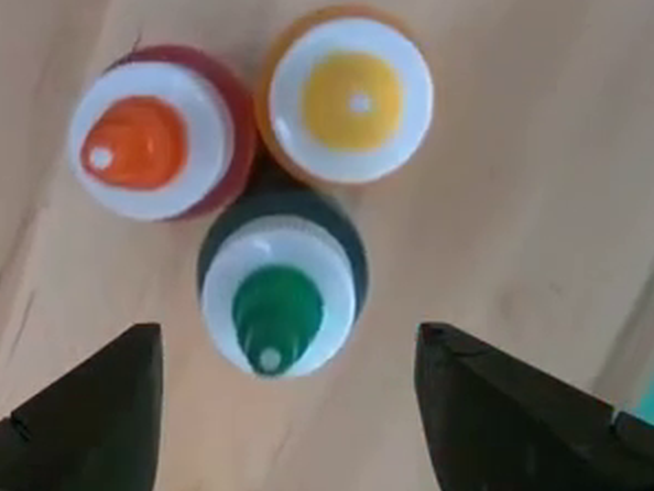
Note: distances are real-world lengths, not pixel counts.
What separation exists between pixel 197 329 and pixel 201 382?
0.018 meters

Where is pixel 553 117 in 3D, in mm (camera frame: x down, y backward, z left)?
(-37, -215, -64)

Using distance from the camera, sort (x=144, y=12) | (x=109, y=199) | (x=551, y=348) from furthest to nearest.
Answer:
(x=551, y=348) → (x=144, y=12) → (x=109, y=199)

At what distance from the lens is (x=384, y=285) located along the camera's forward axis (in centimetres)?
22.4

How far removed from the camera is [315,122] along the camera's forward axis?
11.4 cm

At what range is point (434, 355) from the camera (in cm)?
10.3

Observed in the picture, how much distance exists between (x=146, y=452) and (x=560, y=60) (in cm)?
17.0

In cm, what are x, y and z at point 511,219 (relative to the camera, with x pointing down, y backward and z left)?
(-0.8, -22.0, -5.4)

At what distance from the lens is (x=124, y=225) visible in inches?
8.59

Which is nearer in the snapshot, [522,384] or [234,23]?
[522,384]

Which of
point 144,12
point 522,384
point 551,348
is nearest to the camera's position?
point 522,384

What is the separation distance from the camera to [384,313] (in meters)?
0.226

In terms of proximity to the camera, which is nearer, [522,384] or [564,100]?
[522,384]

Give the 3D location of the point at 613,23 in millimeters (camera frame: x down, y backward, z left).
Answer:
(-62, -210, -79)

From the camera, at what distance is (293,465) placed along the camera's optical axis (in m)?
0.236

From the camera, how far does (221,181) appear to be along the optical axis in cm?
12.8

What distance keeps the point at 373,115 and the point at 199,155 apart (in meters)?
0.029

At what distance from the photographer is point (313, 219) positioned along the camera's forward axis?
0.444 ft

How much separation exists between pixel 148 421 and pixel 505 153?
15.6 centimetres

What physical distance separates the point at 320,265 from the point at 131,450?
0.054m

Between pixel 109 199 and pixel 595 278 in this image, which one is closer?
pixel 109 199

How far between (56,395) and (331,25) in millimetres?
72

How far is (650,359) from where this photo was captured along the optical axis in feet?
0.755
